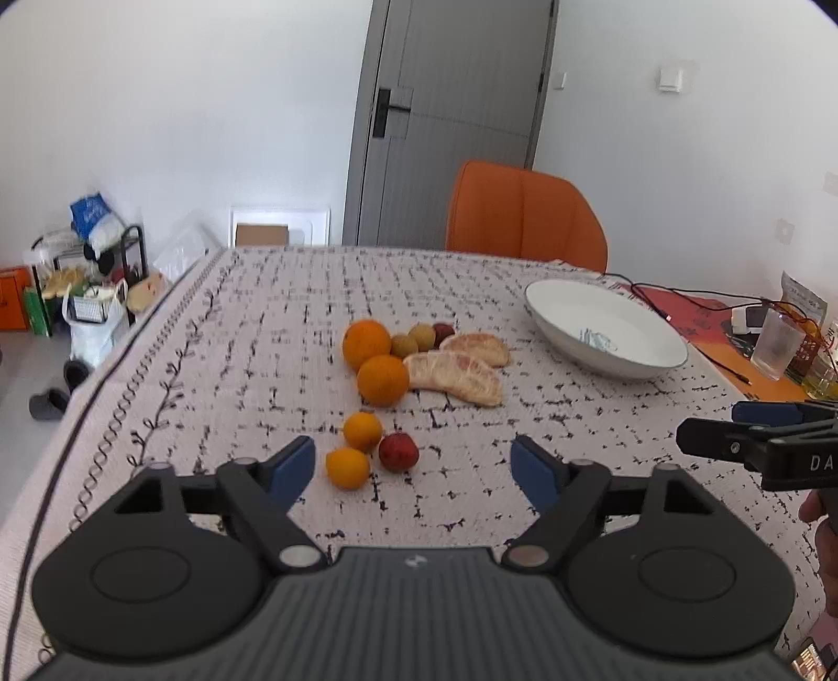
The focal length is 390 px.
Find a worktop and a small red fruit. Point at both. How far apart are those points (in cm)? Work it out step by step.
Worktop: pixel (471, 471), depth ≈ 24.1 cm
Small red fruit: pixel (398, 452), depth ≈ 22.5 cm
Difference across the image ≈ 5.0 cm
Depth difference = 24.1 − 22.5 = 1.6 cm
Total distance = √(difference across the image² + depth difference²) = √(5.0² + 1.6²) = 5.2 cm
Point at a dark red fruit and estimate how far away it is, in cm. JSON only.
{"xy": [444, 331], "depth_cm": 36.5}
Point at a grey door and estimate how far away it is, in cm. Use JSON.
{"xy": [461, 120], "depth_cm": 158.0}
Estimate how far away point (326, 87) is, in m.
1.386
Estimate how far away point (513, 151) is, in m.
1.708
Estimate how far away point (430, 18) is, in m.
1.275
